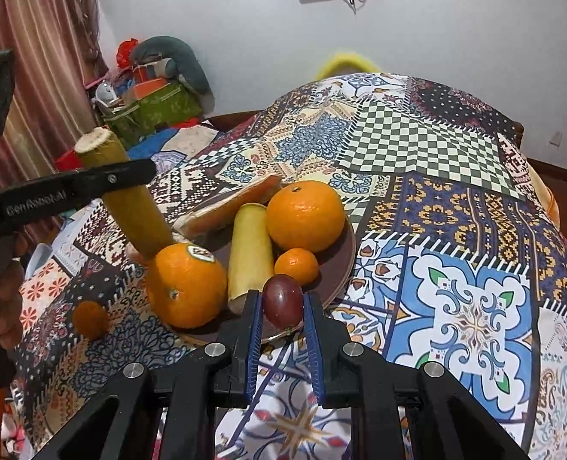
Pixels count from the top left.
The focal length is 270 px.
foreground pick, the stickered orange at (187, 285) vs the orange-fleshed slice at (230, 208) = stickered orange
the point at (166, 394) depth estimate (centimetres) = 6.1
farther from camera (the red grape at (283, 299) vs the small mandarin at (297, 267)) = small mandarin
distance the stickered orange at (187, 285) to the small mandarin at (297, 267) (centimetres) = 7.9
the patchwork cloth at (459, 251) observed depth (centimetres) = 19.5
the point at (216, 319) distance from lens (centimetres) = 19.1
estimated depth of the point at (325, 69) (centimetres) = 120.6
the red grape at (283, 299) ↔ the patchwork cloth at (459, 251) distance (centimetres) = 17.4
